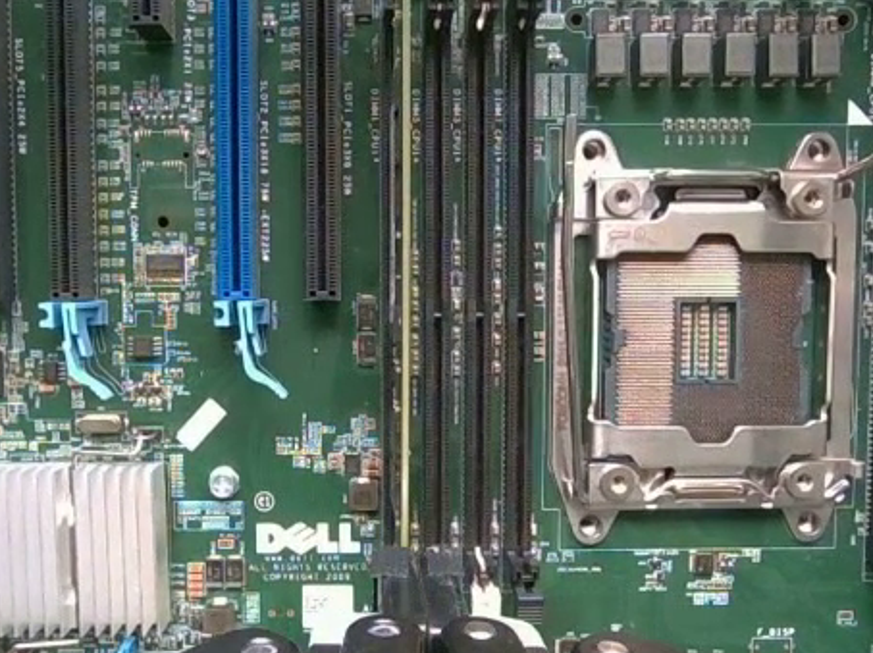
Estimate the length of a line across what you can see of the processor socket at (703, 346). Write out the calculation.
Actual size ≈ 8.3 cm
Edges: (700, 170), (706, 507)
Size in pixels = sqrt((706 - 700)^2 + (507 - 170)^2) = 337 px
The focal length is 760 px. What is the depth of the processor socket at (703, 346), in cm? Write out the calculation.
Depth = focal length * actual size / size in pixels = 760 * 8.3 / 337 = 18.7 cm
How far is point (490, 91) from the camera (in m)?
0.185
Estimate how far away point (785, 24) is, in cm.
18.5
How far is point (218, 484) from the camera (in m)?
0.190
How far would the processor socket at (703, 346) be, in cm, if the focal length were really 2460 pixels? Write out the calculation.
Depth = focal length * actual size / size in pixels = 2460 * 8.3 / 337 = 60.6 cm
